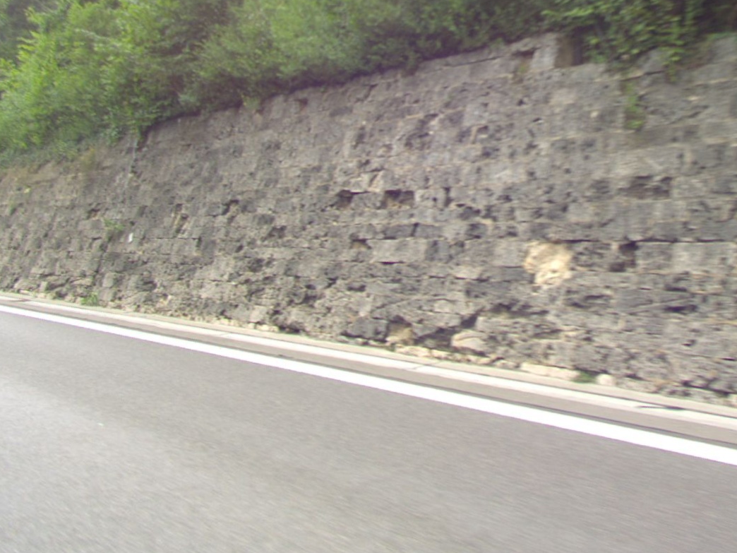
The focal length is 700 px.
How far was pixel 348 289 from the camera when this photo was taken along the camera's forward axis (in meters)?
9.69

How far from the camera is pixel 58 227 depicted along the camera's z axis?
1862 cm

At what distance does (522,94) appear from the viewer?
8.42m

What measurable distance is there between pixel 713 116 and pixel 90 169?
15735 millimetres

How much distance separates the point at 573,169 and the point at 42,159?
18.1 metres

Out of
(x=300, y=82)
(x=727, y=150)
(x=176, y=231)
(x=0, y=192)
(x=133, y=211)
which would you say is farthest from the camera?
(x=0, y=192)

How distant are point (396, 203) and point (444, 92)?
1636mm

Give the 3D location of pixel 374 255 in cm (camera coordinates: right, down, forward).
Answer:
(10, -28, 951)

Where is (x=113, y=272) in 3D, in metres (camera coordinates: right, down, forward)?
(-5.18, -0.12, 15.33)

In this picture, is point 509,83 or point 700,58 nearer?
point 700,58

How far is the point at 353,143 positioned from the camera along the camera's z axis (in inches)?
422

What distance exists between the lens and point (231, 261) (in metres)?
12.1

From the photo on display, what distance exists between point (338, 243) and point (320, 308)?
931 millimetres

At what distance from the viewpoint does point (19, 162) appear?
74.4 ft

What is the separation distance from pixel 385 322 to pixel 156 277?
6401 mm

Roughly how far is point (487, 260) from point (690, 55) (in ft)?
10.2

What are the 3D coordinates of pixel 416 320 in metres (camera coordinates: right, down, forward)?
(0.60, 0.52, 8.49)

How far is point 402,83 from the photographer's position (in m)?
10.3

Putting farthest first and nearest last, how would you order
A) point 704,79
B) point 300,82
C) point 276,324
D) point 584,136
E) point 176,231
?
point 176,231 > point 300,82 > point 276,324 > point 584,136 > point 704,79

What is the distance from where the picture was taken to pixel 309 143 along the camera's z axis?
38.0 feet

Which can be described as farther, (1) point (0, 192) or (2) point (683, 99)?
(1) point (0, 192)

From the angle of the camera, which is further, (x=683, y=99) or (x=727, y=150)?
(x=683, y=99)

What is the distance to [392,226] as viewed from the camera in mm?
9429
